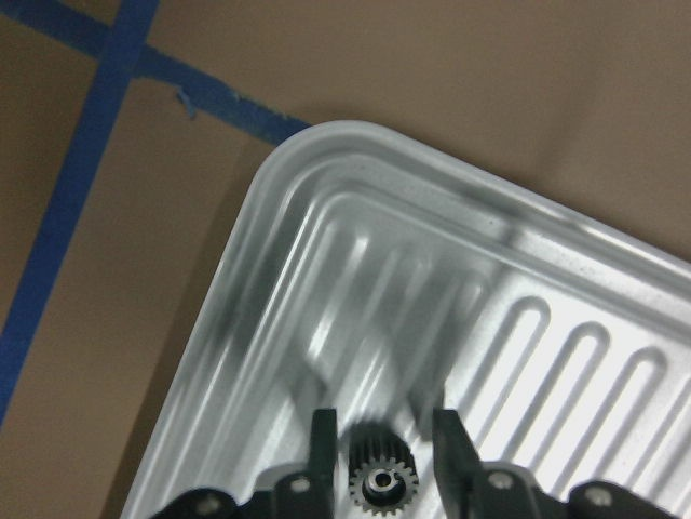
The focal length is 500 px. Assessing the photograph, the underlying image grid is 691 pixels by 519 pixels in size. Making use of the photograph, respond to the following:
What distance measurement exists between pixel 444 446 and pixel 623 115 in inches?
4.20

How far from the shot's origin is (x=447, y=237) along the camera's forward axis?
0.486ft

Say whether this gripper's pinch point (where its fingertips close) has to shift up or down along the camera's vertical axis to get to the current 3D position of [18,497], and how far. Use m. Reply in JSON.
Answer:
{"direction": "down", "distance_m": 0.022}

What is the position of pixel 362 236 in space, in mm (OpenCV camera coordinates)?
(4, -7, 148)

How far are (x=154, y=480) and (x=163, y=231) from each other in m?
0.080

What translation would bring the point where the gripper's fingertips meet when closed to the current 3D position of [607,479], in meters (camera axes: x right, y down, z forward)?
(0.072, 0.013, 0.001)

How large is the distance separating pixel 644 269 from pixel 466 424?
0.230 feet

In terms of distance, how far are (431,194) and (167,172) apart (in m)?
0.077

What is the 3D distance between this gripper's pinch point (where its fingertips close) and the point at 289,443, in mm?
30

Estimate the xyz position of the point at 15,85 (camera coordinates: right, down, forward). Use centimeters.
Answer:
(-9.6, -5.0, 14.4)

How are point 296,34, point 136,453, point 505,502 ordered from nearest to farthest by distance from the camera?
point 505,502 < point 296,34 < point 136,453

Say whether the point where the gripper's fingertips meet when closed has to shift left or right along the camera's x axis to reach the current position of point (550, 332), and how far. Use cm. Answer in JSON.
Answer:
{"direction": "right", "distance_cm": 5.0}

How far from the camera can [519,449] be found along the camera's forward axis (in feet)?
0.524

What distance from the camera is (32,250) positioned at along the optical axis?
152mm

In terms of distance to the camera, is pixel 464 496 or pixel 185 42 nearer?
pixel 464 496

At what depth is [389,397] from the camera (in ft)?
0.516

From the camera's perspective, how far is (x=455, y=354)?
6.08 inches

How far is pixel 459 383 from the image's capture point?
0.156m

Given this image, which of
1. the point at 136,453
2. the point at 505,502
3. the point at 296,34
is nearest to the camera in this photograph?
the point at 505,502

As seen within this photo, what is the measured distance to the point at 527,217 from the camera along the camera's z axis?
0.470 feet

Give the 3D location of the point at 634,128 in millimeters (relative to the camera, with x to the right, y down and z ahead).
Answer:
(82, -38, 143)

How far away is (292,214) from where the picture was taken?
146 millimetres

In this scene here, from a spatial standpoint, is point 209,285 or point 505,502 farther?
point 209,285

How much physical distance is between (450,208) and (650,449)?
3.98 inches

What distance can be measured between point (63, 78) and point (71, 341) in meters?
0.079

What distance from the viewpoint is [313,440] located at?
0.137 meters
